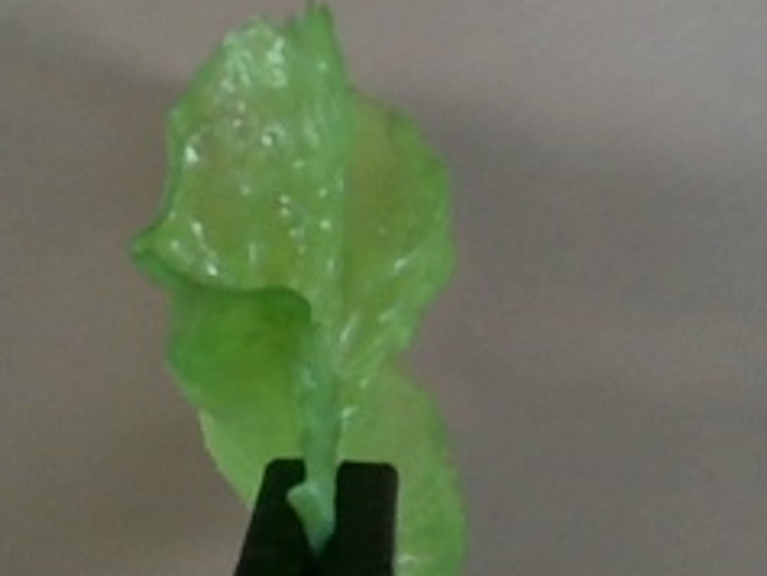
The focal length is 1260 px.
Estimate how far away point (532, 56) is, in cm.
28.7
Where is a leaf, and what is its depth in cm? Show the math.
Pixel: (299, 247)
Opposite edges: (282, 25), (306, 523)
Size in the image = sqrt((306 - 282)^2 + (523 - 25)^2) = 499 px
Real size ≈ 6.4 cm
Depth = focal length * real size / size in the image = 1260 * 6.4 / 499 = 16.2 cm
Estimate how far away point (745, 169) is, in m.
0.301
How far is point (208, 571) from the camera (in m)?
0.280
